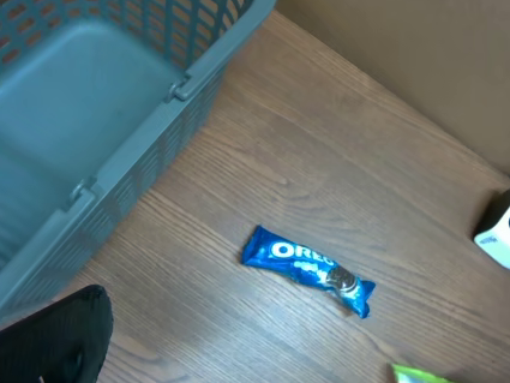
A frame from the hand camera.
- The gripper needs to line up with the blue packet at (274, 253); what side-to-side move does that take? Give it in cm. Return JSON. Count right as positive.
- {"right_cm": -5.0}
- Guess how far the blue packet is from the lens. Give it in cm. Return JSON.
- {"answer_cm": 51.6}
